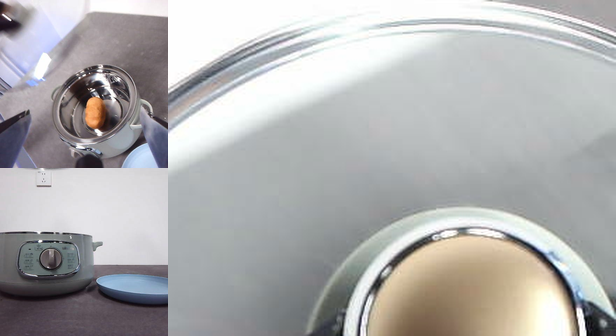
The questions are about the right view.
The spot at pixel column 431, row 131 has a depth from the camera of 70 cm.
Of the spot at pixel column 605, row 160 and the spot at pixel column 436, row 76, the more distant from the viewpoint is the spot at pixel column 436, row 76.
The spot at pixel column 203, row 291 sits 63 cm from the camera.
